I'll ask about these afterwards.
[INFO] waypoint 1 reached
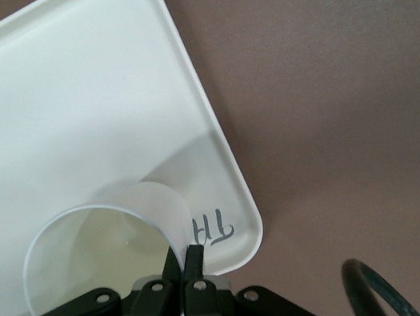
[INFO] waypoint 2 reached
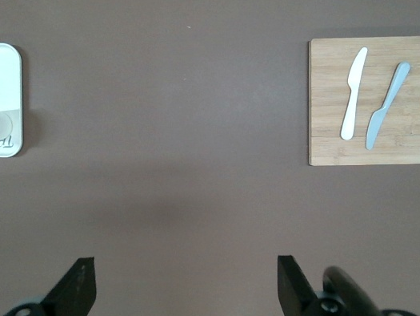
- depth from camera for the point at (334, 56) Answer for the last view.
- From the lens, the point at (334, 56) is about 57.8 cm away.
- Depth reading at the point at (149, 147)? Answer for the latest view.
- From the lens, the point at (149, 147) is about 60.8 cm away.
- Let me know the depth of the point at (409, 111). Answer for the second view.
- The distance between the lens and the point at (409, 111) is 59.0 cm.
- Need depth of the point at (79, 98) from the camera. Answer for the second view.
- The point at (79, 98) has a depth from the camera of 59.8 cm.
